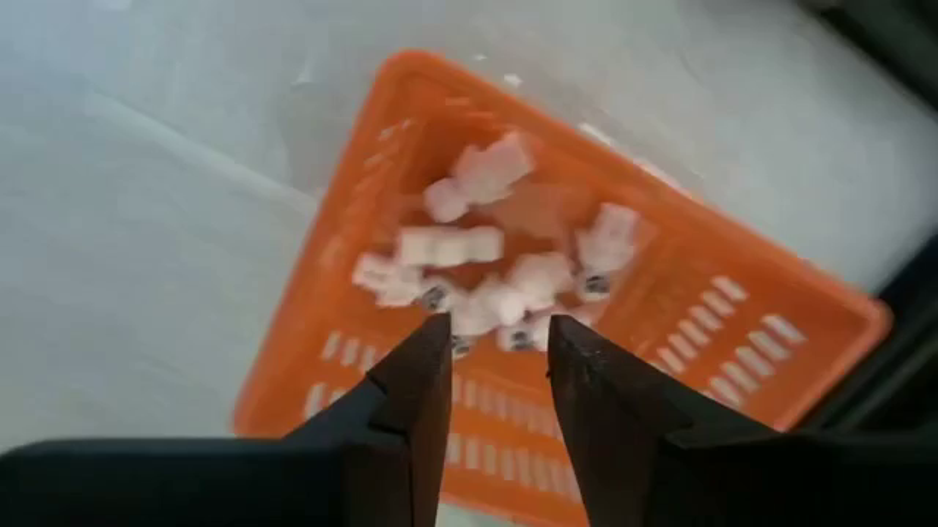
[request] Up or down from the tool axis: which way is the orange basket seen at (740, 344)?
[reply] down
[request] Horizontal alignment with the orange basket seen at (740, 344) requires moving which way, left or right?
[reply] right
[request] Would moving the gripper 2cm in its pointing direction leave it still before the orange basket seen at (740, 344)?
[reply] yes
